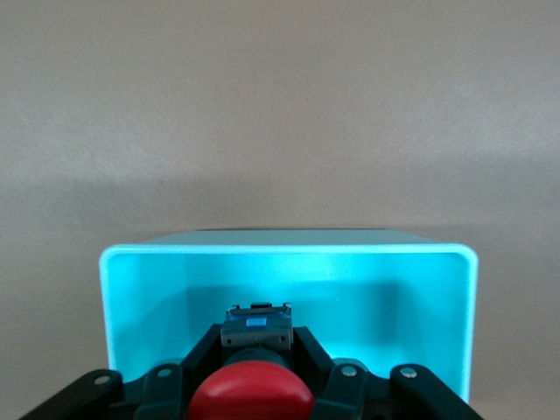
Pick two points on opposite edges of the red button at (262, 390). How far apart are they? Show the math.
Physical span ≈ 3.3 cm
Opposite edges: (196, 390), (309, 390)
Span in the image = 309 - 196 = 113 px
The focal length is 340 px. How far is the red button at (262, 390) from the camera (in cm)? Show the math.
Depth = focal length * physical span / span in the image = 340 * 3.3 / 113 = 9.9 cm
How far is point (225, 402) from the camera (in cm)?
9.4
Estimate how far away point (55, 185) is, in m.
0.197
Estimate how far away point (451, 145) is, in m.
0.185
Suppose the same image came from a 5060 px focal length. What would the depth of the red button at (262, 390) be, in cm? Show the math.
Depth = focal length * physical span / span in the image = 5060 * 3.3 / 113 = 147.8 cm
